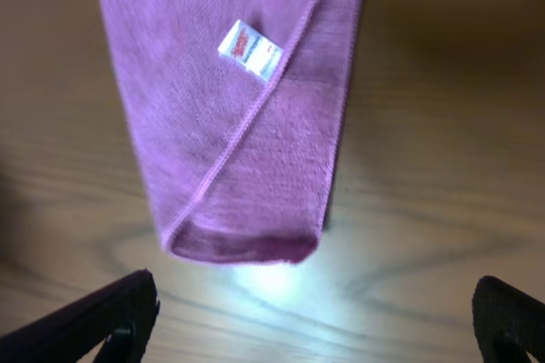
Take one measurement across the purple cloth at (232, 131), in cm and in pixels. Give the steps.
True size ≈ 13.8 cm
Edges: (130, 131), (339, 131)
Size in the image = 339 − 130 = 209 px
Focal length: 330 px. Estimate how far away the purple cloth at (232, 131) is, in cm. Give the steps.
Depth = focal length × true size / size in the image = 330 × 13.8 / 209 = 21.8 cm
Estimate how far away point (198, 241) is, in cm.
22.1
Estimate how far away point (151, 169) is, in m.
0.216
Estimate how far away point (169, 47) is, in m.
0.202
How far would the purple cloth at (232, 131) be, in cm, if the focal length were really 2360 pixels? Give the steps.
Depth = focal length × true size / size in the image = 2360 × 13.8 / 209 = 155.8 cm
